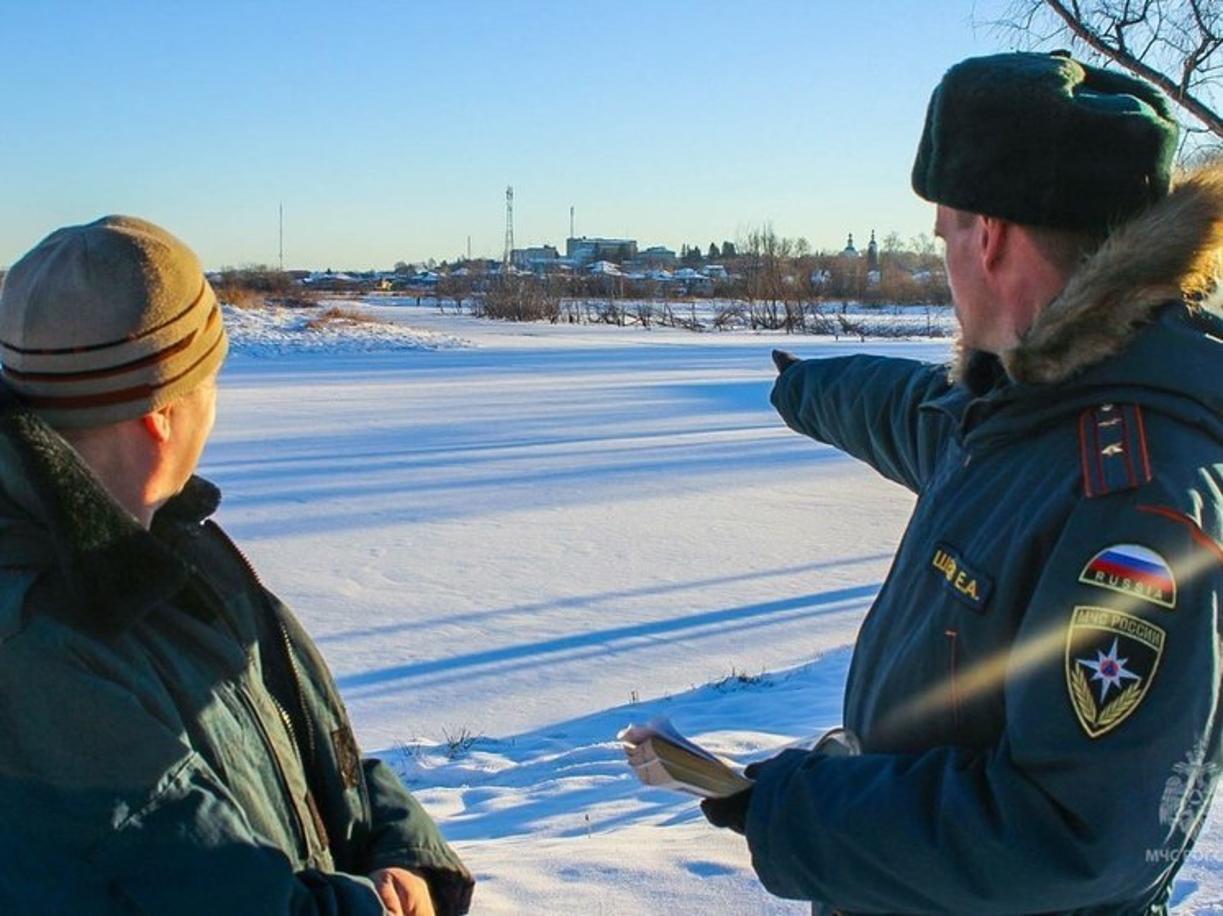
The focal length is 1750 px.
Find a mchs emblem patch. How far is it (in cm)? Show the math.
Location: (1109, 666)
Endpoints: (1095, 736), (1120, 612)
Span in pixels = sqrt((1120 - 1095)**2 + (736 - 612)**2) = 126 px
Actual span ~ 11.5 cm
Depth = focal length * actual span / span in pixels = 1750 * 11.5 / 126 = 159.7 cm
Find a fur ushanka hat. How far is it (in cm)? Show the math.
Location: (1045, 141)
Endpoints: (923, 135), (1172, 148)
Span in pixels = sqrt((1172 - 923)**2 + (148 - 135)**2) = 249 px
Actual span ~ 25.3 cm
Depth = focal length * actual span / span in pixels = 1750 * 25.3 / 249 = 177.8 cm
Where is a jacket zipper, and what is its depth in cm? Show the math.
Location: (277, 703)
Endpoints: (215, 523), (307, 861)
Span in pixels = sqrt((307 - 215)**2 + (861 - 523)**2) = 350 px
Actual span ~ 35.2 cm
Depth = focal length * actual span / span in pixels = 1750 * 35.2 / 350 = 176.0 cm
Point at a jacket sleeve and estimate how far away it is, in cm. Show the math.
Location: (868, 410)
Endpoints: (777, 380), (946, 436)
Span in pixels = sqrt((946 - 777)**2 + (436 - 380)**2) = 178 px
Actual span ~ 23.4 cm
Depth = focal length * actual span / span in pixels = 1750 * 23.4 / 178 = 230.1 cm
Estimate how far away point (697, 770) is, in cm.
176.2
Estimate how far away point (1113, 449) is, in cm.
164.6
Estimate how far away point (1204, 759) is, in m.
1.627
